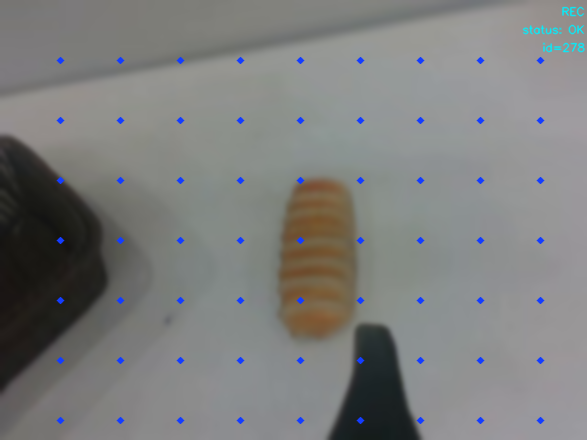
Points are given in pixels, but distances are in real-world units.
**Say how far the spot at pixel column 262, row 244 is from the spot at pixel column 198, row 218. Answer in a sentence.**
The distance is about 0.076 meters.

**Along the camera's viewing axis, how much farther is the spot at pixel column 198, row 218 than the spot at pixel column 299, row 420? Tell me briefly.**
Roughly 0.120 meters farther from the camera.

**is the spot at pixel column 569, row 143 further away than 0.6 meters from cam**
No.

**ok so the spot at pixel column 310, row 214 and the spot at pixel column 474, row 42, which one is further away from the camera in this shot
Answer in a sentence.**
That would be the spot at pixel column 474, row 42.

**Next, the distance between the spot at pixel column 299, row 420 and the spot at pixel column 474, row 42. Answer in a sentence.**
My estimate is 0.415 meters.

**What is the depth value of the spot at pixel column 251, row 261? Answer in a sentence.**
It's about 0.508 meters away.

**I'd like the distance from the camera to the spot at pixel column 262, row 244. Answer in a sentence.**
The depth is 0.515 meters.

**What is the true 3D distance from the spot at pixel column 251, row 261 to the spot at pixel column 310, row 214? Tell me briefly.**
Best guess: 0.077 meters.

